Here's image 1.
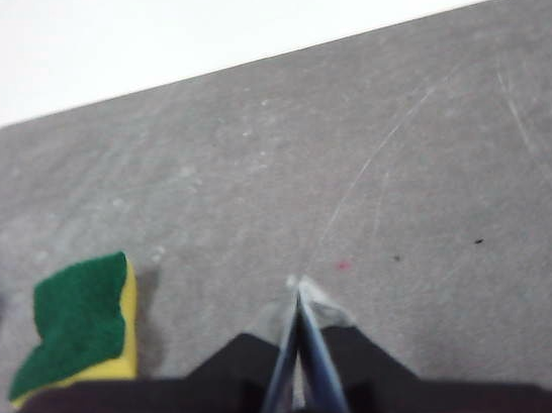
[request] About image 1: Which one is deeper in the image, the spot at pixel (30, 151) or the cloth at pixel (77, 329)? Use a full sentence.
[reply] Comparing the spot at pixel (30, 151) and the cloth at pixel (77, 329), the more distant object is the spot at pixel (30, 151).
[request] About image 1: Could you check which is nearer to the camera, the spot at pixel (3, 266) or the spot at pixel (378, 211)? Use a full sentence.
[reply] Of the spot at pixel (3, 266) and the spot at pixel (378, 211), nearest the camera position is the spot at pixel (378, 211).
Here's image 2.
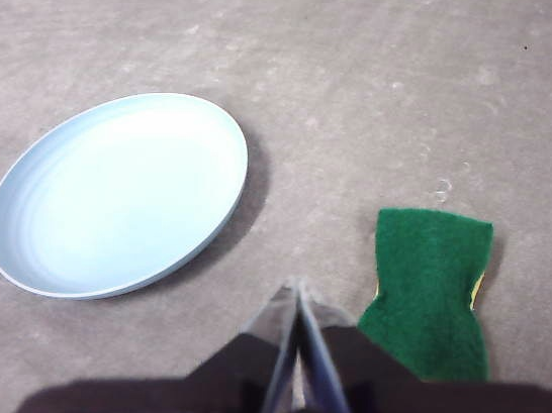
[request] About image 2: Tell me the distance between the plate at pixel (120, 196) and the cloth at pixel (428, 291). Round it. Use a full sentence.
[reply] In the real scene, the plate at pixel (120, 196) and the cloth at pixel (428, 291) are separated by 25cm, point to point.
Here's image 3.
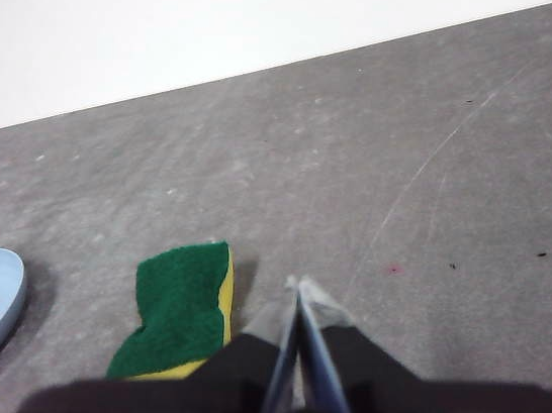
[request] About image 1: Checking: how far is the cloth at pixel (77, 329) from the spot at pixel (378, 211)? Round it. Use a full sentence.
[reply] The vector from the cloth at pixel (77, 329) to the spot at pixel (378, 211) has a length of 22cm.
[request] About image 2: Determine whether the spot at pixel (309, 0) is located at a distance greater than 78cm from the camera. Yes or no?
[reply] No
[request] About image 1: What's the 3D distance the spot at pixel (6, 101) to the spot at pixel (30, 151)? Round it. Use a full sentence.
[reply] A straight line from the spot at pixel (6, 101) to the spot at pixel (30, 151) would be 18cm long.
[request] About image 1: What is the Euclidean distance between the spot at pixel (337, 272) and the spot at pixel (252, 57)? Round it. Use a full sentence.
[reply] A string stretched from the spot at pixel (337, 272) to the spot at pixel (252, 57) would measure 53cm.
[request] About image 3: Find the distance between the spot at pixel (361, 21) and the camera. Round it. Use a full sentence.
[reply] From where the picture was taken, the spot at pixel (361, 21) is about 70cm away.
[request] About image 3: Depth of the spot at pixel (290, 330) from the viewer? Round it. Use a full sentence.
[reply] The image puts the spot at pixel (290, 330) at a depth of 10cm.
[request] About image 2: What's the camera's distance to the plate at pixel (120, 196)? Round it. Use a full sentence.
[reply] The plate at pixel (120, 196) appears at a camera distance of 37cm.
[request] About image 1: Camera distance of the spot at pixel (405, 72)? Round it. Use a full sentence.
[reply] Relative to the camera, the spot at pixel (405, 72) sits at a depth of 54cm.
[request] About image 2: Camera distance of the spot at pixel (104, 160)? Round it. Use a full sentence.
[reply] The range from the camera to the spot at pixel (104, 160) is 40cm.
